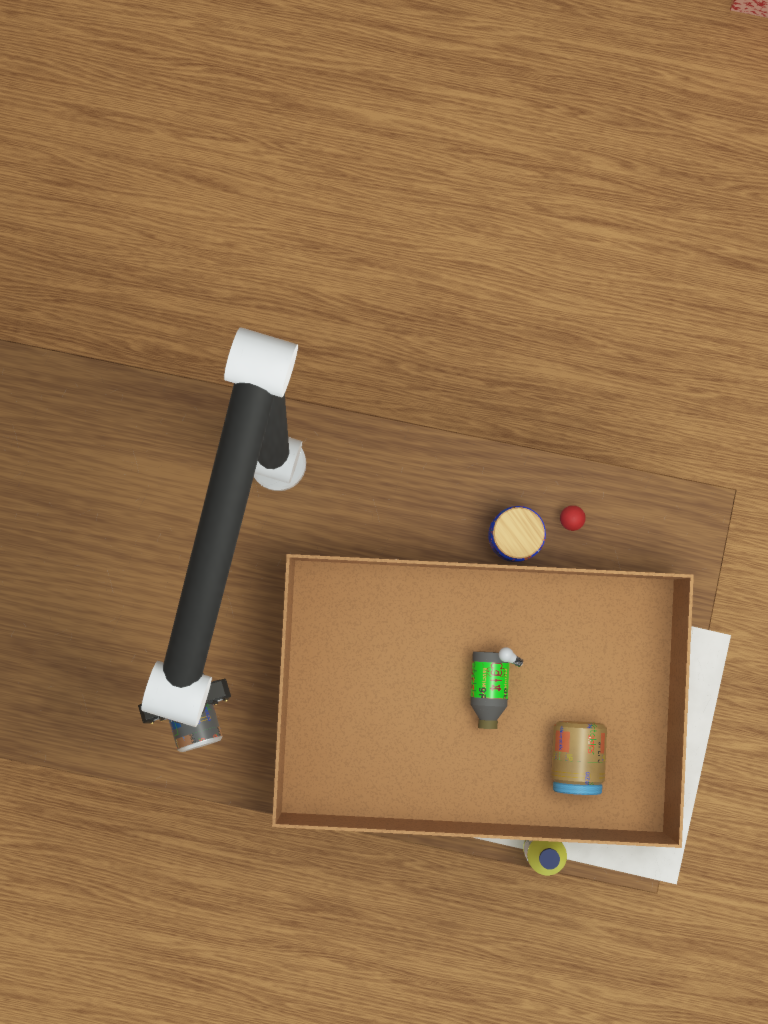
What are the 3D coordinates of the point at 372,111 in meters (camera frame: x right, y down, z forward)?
(-0.023, -0.810, 3.946)

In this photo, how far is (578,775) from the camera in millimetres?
2941

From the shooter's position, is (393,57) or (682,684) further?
(393,57)

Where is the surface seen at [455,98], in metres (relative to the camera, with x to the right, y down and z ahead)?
(0.145, -0.837, 3.947)

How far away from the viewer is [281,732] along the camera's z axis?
289.4cm

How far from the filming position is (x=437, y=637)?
3034mm

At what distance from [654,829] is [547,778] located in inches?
7.20

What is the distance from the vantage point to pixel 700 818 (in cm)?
387.0

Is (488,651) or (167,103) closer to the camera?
(488,651)

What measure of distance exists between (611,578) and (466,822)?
440 millimetres

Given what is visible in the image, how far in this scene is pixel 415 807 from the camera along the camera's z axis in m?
3.02

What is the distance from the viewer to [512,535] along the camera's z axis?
295.1cm

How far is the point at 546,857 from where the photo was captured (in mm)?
2877

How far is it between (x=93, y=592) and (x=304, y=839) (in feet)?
3.35

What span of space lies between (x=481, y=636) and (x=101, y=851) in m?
1.20

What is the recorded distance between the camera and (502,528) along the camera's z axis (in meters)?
2.95

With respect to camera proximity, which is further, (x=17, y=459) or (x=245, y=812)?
(x=245, y=812)
